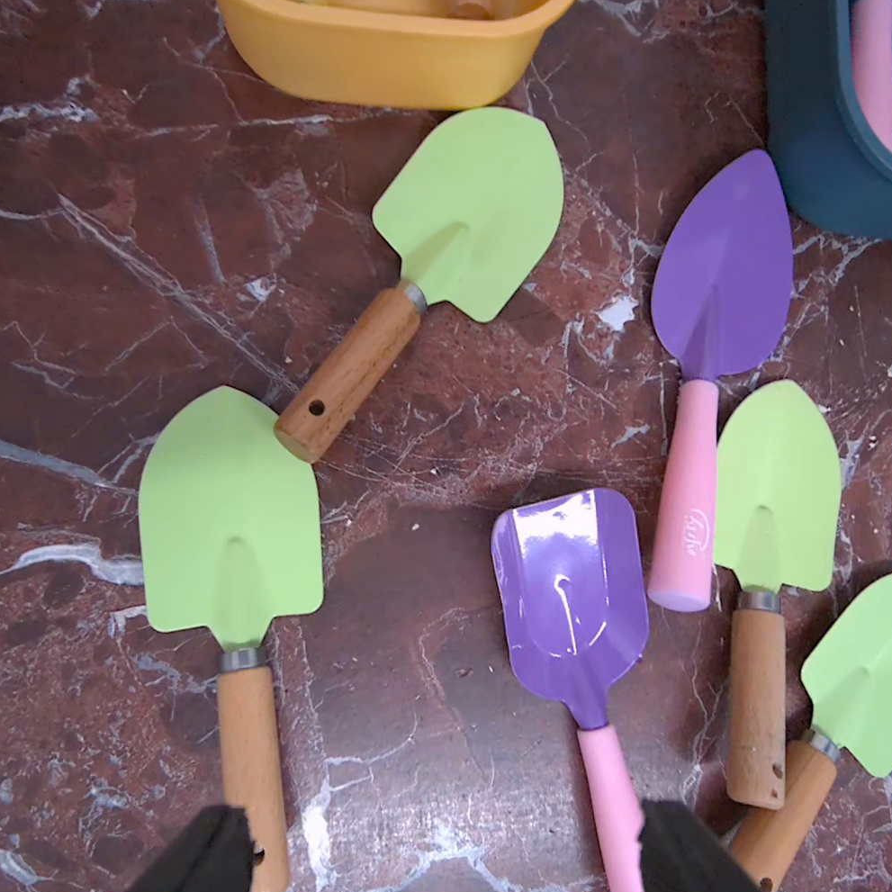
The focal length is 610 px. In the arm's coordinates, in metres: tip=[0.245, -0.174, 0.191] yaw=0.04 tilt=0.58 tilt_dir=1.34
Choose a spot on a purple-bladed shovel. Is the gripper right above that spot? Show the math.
Purple-bladed shovel: pixel (567, 560)
Going straight down, the gripper lands at: (371, 647)
Offset right in the image ~ 0.086 m
Offset up in the image ~ 0.037 m
Image right, in the arm's axes = (cos(yaw), sin(yaw)) = (cos(0.04), sin(0.04)) = (0.999, 0.040)
Image up, in the arm's axes = (-sin(yaw), cos(yaw)) = (-0.040, 0.999)
Move = offset right * image right + offset up * image up = 0.086 * (0.999, 0.040) + 0.037 * (-0.040, 0.999) = (0.084, 0.040) m
Target = tip + move = (0.245, -0.174) + (0.084, 0.040) = (0.329, -0.134) m
Length of the move = sqrt(0.084**2 + 0.040**2) = 0.093 m
Lined up (within 0.02 m)? 0.093 >= 0.02, so no
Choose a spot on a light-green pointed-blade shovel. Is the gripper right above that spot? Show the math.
Light-green pointed-blade shovel: pixel (225, 489)
Going straight down, the gripper lands at: (371, 647)
Offset right in the image ~ -0.064 m
Offset up in the image ~ 0.067 m
Image right, in the arm's axes = (cos(yaw), sin(yaw)) = (cos(0.04), sin(0.04)) = (0.999, 0.040)
Image up, in the arm's axes = (-sin(yaw), cos(yaw)) = (-0.040, 0.999)
Move = offset right * image right + offset up * image up = -0.064 * (0.999, 0.040) + 0.067 * (-0.040, 0.999) = (-0.067, 0.064) m
Target = tip + move = (0.245, -0.174) + (-0.067, 0.064) = (0.178, -0.110) m
Length of the move = sqrt((-0.067)**2 + 0.064**2) = 0.093 m
Lined up (within 0.02 m)? 0.093 >= 0.02, so no
